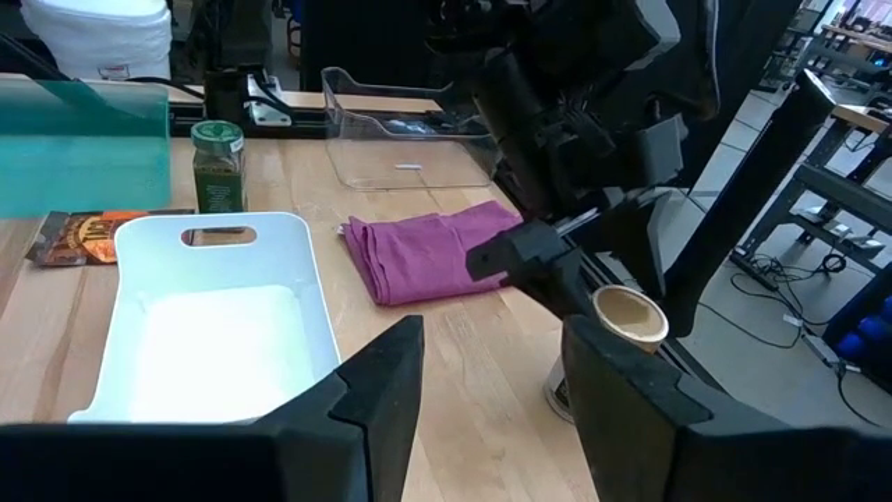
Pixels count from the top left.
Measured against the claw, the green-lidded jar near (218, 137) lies left.
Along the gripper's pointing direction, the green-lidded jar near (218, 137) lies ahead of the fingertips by 332mm.
